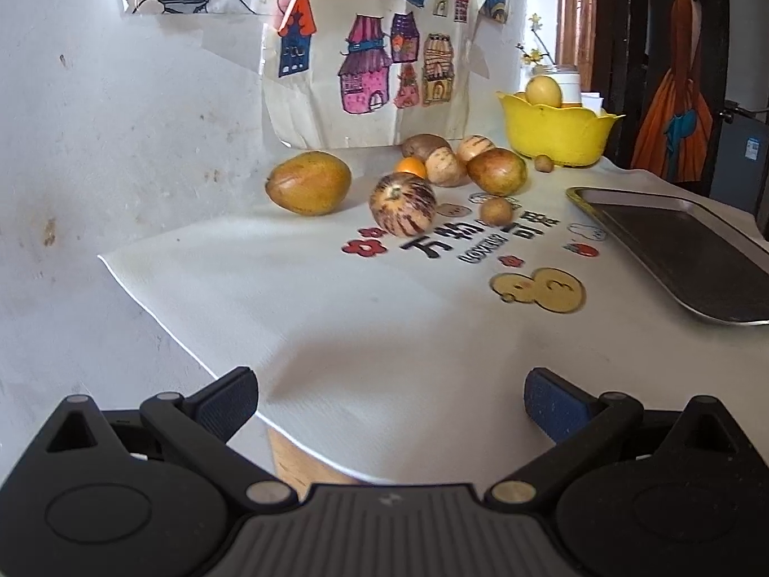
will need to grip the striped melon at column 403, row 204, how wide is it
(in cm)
5.1 cm
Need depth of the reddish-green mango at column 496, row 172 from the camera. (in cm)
41.7 cm
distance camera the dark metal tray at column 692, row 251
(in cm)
33.2 cm
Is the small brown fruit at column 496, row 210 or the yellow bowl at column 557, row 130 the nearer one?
the small brown fruit
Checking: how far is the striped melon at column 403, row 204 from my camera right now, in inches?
11.5 in
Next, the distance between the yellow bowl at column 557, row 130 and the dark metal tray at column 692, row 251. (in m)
0.304 m
